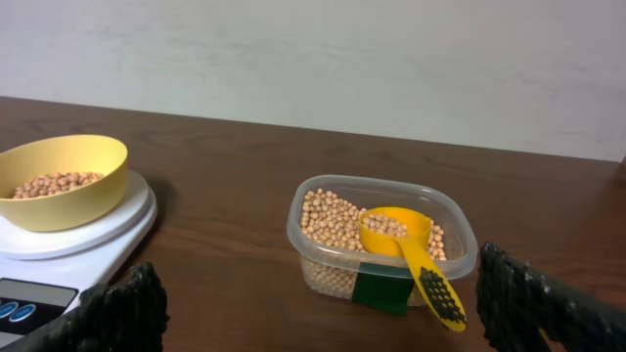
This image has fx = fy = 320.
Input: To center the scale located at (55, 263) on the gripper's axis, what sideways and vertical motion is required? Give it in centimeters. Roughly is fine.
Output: 22 to the left; 11 down
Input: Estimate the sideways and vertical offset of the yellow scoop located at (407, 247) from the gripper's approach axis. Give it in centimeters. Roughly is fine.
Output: 8 to the right; 8 down
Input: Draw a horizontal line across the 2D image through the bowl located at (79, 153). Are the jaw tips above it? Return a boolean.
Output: false
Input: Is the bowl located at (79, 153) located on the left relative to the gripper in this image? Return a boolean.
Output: true
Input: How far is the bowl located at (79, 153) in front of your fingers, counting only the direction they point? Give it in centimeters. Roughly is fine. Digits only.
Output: 25
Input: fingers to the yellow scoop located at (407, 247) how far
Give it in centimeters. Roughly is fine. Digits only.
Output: 17
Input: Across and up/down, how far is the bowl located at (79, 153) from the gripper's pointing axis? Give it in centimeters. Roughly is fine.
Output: 25 to the left; 5 down
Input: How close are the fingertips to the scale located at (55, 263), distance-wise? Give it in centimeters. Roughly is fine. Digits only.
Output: 29
